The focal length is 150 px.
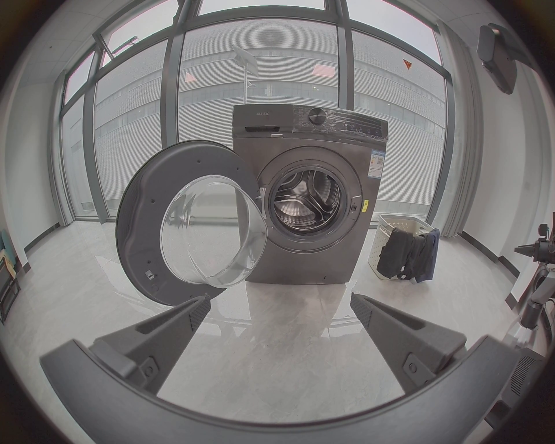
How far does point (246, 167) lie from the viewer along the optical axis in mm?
434

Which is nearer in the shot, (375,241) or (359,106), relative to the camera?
(375,241)

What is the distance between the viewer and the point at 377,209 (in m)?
1.438

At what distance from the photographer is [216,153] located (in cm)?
32.9

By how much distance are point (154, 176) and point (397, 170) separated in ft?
6.062

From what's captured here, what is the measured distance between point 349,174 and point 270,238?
41.6 cm

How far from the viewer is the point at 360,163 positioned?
1.644 feet

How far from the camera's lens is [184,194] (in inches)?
11.22

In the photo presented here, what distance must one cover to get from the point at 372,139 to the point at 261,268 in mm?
748

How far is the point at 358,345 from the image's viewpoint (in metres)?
0.468

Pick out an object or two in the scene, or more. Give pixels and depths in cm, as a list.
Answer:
- machine (309, 196): 79.0 cm

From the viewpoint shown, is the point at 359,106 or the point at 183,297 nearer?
the point at 183,297

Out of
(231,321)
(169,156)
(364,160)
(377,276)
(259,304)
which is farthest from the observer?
(377,276)

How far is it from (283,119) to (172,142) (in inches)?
46.44

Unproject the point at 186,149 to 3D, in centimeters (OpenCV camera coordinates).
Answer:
(-18.5, -15.0, 26.2)

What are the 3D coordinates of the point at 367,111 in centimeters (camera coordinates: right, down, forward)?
(80.5, -98.3, 102.4)

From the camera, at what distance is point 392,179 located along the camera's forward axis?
1.294 metres

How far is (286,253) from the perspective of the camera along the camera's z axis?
0.689 m
